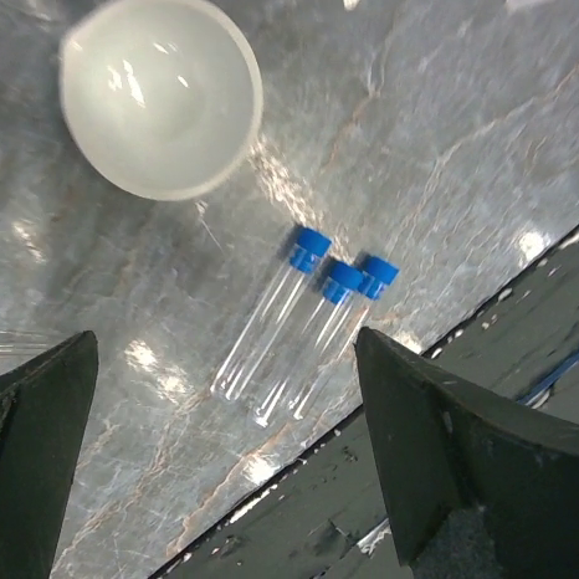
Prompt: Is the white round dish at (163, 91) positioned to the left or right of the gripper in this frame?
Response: From what I can see, left.

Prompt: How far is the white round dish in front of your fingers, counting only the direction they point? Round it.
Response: Approximately 8 cm.

